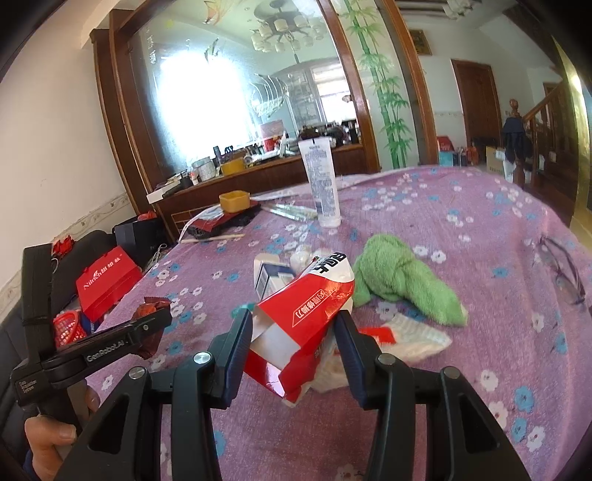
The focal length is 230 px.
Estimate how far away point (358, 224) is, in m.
0.39
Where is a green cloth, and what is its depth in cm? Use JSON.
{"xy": [387, 269], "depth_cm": 19.9}
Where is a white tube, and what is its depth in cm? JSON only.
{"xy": [315, 151], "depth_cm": 35.2}
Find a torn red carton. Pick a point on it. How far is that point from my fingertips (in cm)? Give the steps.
Where the fingertips would meet: at (293, 318), depth ≈ 12.9 cm
Torn red carton: at (291, 321), depth ≈ 10.2 cm
Ahead = object depth - fingertip depth = 10.2 - 12.9 = -2.7 cm
Right of the fingertips ≈ -0.2 cm
Down from the fingertips ≈ -0.6 cm
Total distance = sqrt(ahead^2 + right^2 + down^2) = sqrt((-2.7)^2 + (-0.2)^2 + (-0.6)^2) = 2.8 cm
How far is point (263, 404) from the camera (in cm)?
15.7
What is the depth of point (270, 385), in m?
0.10
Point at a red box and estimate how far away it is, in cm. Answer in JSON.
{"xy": [111, 276], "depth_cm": 80.0}
